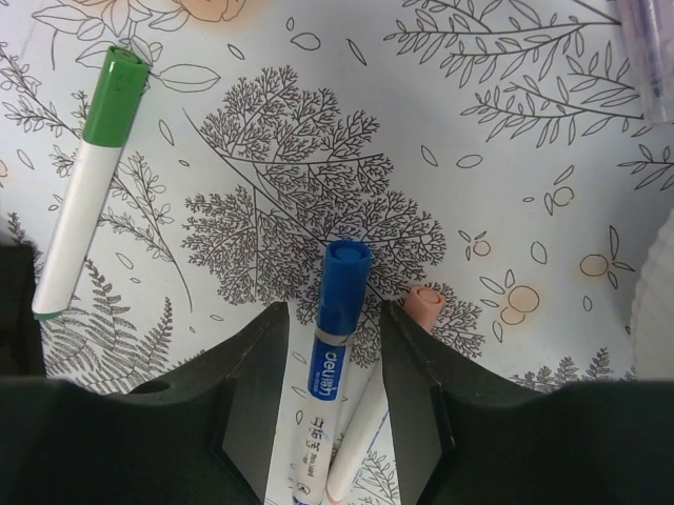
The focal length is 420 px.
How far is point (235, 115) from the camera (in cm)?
13.3
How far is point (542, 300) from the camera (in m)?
0.14
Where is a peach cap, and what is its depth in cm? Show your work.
Position in the image: (424, 302)
Edge pixels: (405, 299), (438, 314)
Size in pixels = √((438 - 405)² + (314 - 299)²) = 36 px
Real size ≈ 1.2 cm
Distance = focal length · real size / size in pixels = 420 · 1.2 / 36 = 14.0 cm
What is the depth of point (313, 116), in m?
0.13
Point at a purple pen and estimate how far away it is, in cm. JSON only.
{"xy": [647, 20], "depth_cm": 10.0}
